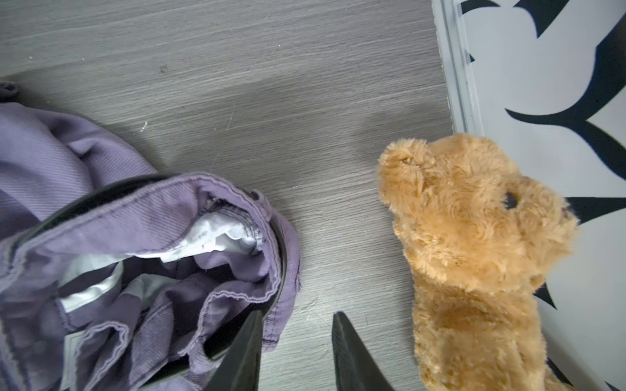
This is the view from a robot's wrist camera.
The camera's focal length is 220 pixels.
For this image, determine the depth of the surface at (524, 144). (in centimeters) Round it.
23cm or so.

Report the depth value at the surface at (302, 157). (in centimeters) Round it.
I'd estimate 24cm.

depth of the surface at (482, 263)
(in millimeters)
155mm or so.

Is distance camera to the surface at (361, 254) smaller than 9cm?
No

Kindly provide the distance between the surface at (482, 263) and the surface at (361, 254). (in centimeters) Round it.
They're about 10cm apart.

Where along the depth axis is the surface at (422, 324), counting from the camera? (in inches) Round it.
The depth is 8in.

